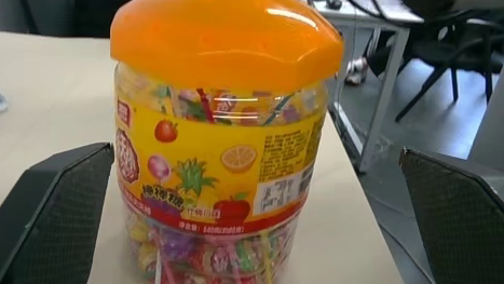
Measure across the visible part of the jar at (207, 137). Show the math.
Actual span ≈ 11.1 cm
Edge pixels: (115, 114), (314, 164)
Span in the image = √((314 − 115)² + (164 − 114)²) = 205 px
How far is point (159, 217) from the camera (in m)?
0.23
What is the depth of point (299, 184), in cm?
23.5
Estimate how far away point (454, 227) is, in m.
0.08
